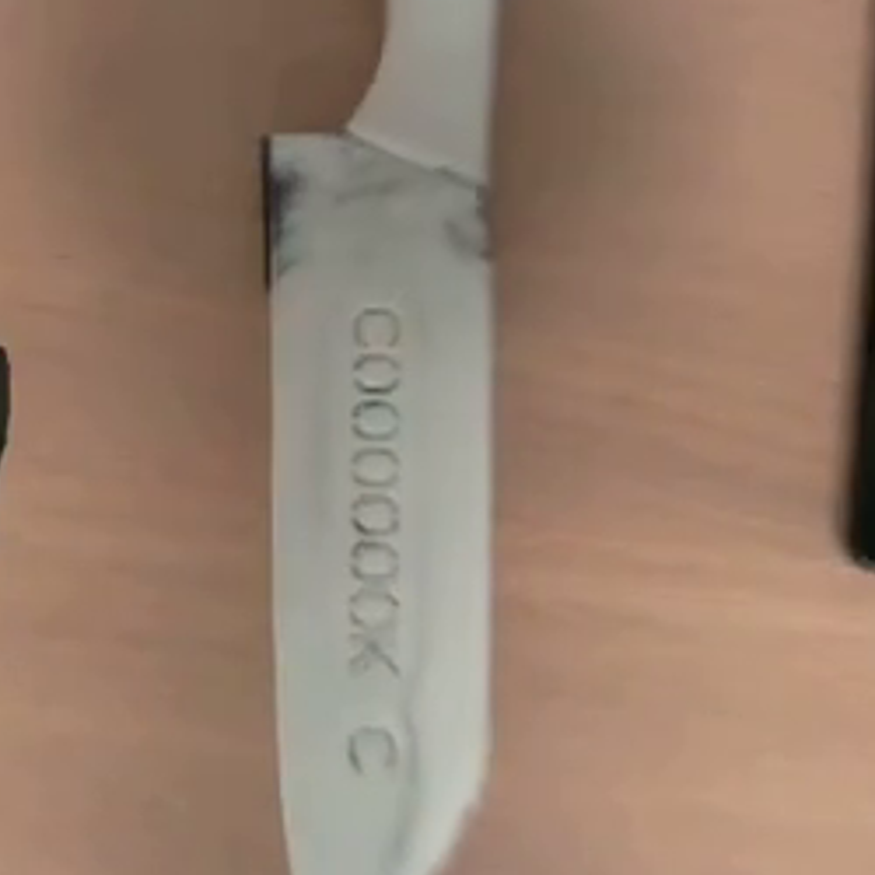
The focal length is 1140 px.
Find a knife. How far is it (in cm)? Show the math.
Pixel: (376, 190)
Endpoints: (274, 366), (491, 373)
Size in pixels = sqrt((491 - 274)^2 + (373 - 366)^2) = 217 px
Physical size ≈ 4.5 cm
Distance = focal length * physical size / size in pixels = 1140 * 4.5 / 217 = 23.6 cm
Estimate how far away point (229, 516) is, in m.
0.24
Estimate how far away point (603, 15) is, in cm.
25.8
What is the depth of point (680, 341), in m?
0.25
